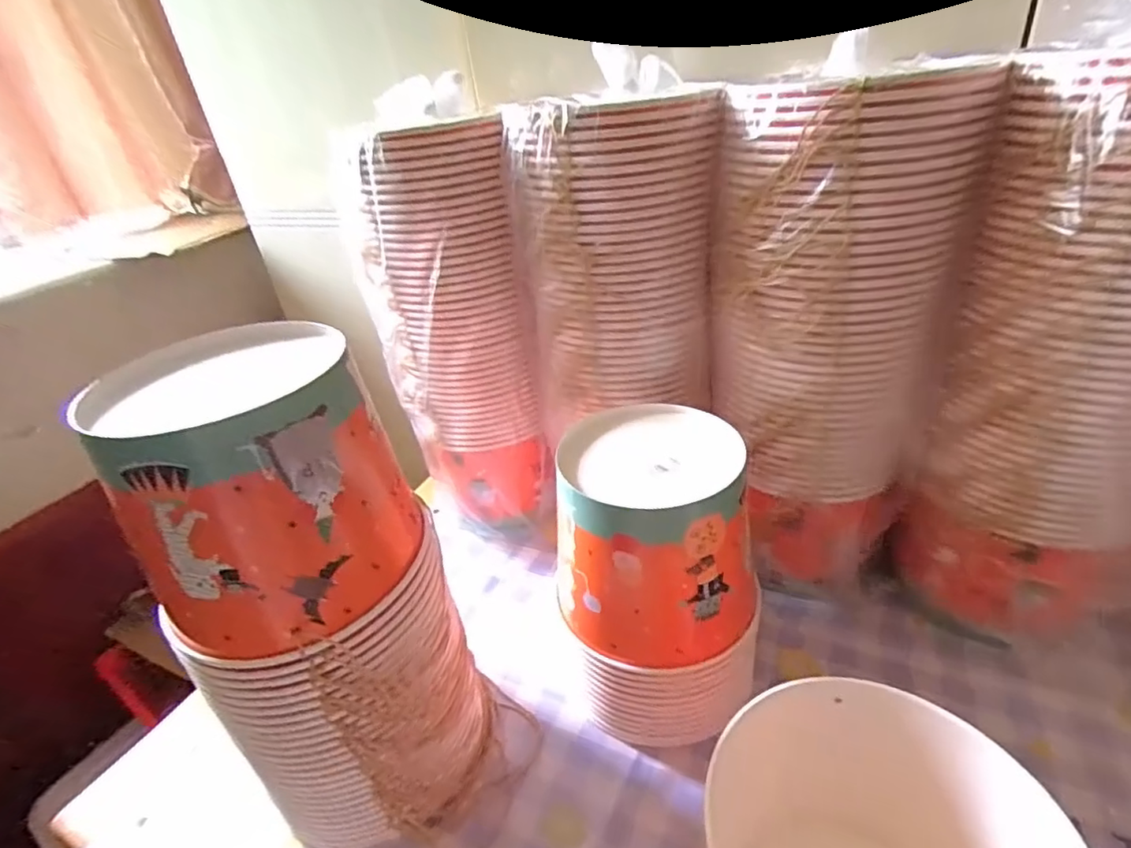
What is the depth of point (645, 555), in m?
0.378
